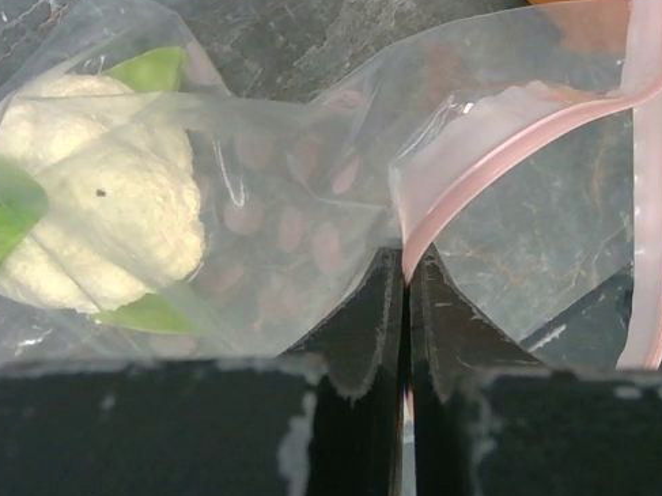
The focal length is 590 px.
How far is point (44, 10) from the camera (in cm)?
32.2
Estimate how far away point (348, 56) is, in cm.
39.5
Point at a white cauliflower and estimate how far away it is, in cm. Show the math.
Pixel: (112, 245)
Endpoints: (52, 75), (116, 307)
Size in pixels = √((116 - 52)² + (307 - 75)²) = 241 px
True size ≈ 12.8 cm
Distance from the camera = focal length × true size / size in pixels = 590 × 12.8 / 241 = 31.3 cm
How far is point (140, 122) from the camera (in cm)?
32.0
